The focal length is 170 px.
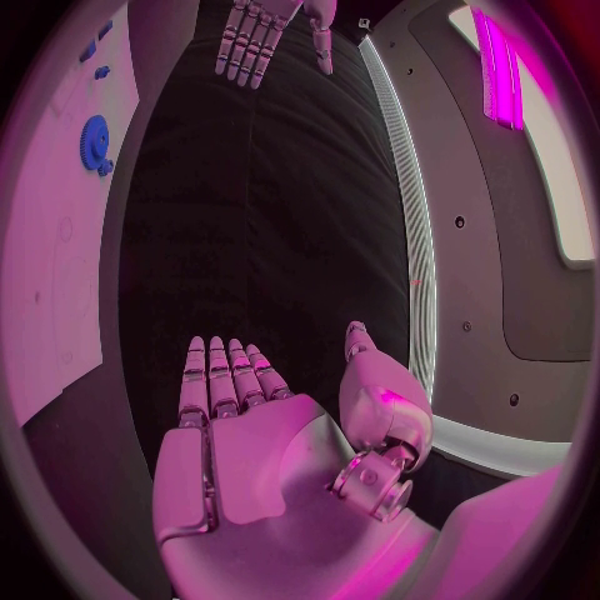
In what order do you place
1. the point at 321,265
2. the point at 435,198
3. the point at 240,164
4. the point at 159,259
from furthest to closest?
1. the point at 435,198
2. the point at 321,265
3. the point at 240,164
4. the point at 159,259

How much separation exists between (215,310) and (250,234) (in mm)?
287

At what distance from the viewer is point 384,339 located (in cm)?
107.0

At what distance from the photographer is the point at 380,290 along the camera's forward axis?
3.477 ft

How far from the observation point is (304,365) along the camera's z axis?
0.77m

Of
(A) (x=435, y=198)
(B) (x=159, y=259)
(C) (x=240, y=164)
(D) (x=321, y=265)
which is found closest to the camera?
(B) (x=159, y=259)

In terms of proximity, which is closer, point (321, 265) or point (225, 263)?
point (225, 263)

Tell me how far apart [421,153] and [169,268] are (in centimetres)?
207.8

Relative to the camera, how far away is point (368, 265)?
3.299ft

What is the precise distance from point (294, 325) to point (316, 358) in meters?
0.18

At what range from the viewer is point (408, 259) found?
1.27 metres

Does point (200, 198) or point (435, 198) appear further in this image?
point (435, 198)

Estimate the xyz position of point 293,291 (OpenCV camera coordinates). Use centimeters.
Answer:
(-0.9, -2.8, 75.9)

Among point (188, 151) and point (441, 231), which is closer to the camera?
point (188, 151)

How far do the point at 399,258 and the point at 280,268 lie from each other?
1026mm

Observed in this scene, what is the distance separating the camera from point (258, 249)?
689mm

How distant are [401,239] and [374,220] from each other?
0.39 meters

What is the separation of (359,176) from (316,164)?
0.37 meters

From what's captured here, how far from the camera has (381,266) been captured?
1.08 metres

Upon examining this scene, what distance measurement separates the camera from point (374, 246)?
3.432ft

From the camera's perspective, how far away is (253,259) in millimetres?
678

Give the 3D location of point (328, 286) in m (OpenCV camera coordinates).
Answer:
(0.168, -0.052, 0.851)

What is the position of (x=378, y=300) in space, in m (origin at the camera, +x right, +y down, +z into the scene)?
(0.548, 0.005, 1.042)
